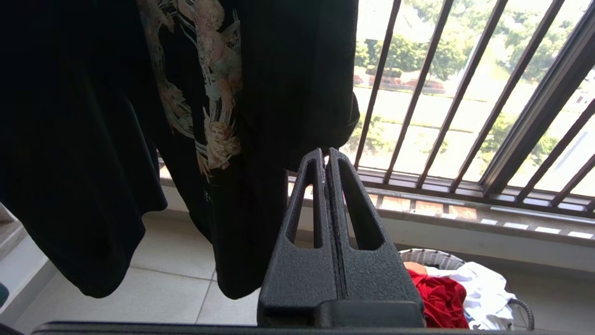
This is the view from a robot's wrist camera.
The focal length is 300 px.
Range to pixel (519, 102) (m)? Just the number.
0.938

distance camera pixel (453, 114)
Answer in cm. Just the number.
95.4

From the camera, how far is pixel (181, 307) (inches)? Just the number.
43.6

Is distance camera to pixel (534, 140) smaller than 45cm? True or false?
False.

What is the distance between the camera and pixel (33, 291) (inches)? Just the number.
42.6

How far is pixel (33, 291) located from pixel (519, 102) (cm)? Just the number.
177.8

